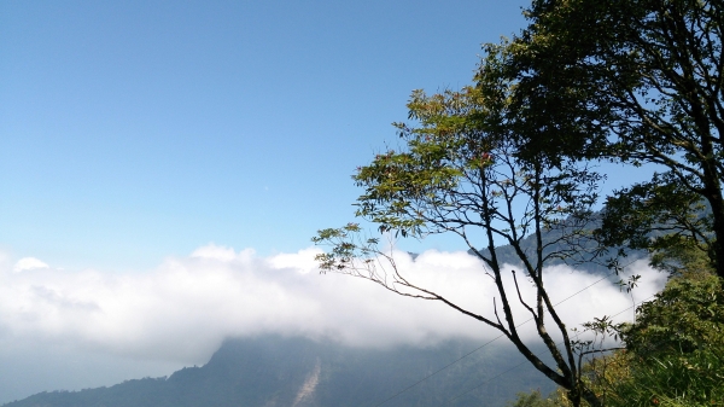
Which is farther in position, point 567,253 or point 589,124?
point 567,253

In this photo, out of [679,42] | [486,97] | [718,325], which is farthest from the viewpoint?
[486,97]

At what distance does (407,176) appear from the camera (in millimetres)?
10312

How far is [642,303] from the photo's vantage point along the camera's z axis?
30.9 ft

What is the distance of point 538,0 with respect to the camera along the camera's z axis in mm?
10148

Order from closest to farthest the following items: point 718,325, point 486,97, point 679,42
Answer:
point 718,325 < point 679,42 < point 486,97

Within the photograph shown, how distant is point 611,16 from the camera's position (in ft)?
27.1

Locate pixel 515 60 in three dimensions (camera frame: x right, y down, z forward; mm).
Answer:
(3461, -3203, 9578)

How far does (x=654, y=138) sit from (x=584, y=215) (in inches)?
92.3

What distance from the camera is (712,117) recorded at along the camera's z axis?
27.6 feet

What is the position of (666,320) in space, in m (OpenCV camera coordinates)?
(6.17, 2.37, 8.62)

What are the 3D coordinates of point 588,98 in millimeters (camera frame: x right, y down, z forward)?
(5078, -2356, 9555)

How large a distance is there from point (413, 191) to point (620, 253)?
576 cm

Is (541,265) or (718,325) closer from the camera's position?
(718,325)

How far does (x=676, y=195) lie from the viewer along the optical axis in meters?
11.3

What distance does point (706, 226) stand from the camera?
1238 centimetres

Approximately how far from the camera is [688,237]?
13016 mm

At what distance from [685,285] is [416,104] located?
754 centimetres

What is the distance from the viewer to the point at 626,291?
10.5 metres

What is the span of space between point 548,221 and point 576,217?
0.66 metres

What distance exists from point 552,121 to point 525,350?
5.15 metres

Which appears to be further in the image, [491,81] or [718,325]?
[491,81]

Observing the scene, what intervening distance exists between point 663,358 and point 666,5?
6497mm
